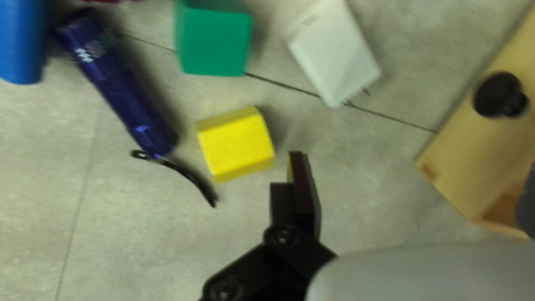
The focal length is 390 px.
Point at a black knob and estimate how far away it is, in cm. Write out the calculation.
Location: (501, 99)
Opposite edges: (500, 72), (500, 115)
Size in the image = 115 - 72 = 43 px
Physical size ≈ 2.8 cm
Depth = focal length · physical size / size in the image = 390 · 2.8 / 43 = 25.4 cm
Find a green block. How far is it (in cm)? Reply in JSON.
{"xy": [214, 18], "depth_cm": 18.0}
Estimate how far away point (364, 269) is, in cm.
7.7
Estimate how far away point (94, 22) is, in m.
0.187
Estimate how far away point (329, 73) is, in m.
0.231
